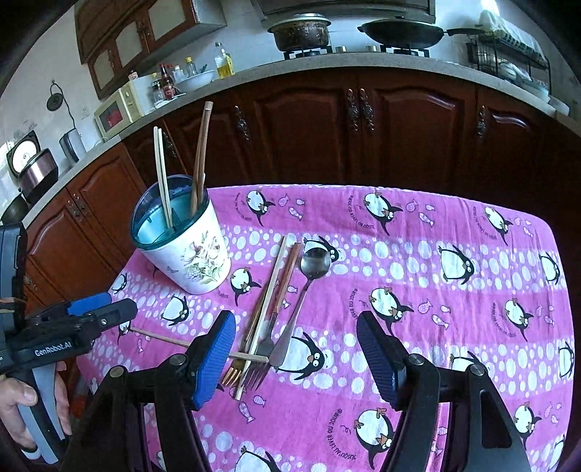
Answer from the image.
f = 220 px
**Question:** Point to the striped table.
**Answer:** not in the image

**Question:** Could you estimate how far the cup is from the camera? Measure in cm.
**Answer:** 22.6

**Question:** Checking: how far is point <158, 112> from my camera right now? Measure in cm.
**Answer:** 68.6

